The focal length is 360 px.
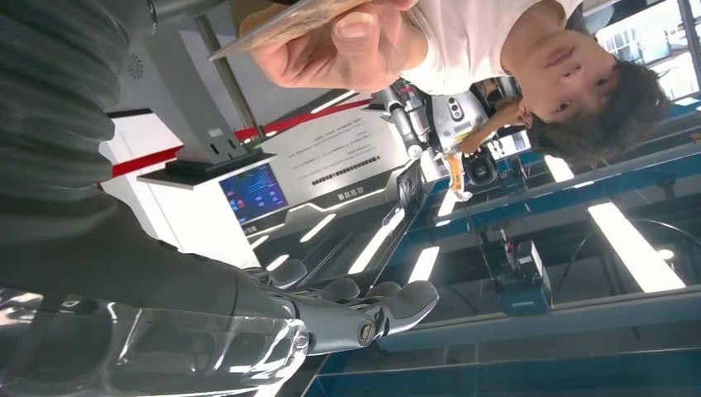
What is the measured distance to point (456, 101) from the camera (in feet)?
6.746

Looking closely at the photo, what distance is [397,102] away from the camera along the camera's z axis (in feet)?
7.306

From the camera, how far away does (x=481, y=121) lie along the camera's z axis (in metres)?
2.108

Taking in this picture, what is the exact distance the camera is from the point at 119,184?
3.498m

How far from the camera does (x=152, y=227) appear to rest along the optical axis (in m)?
3.607
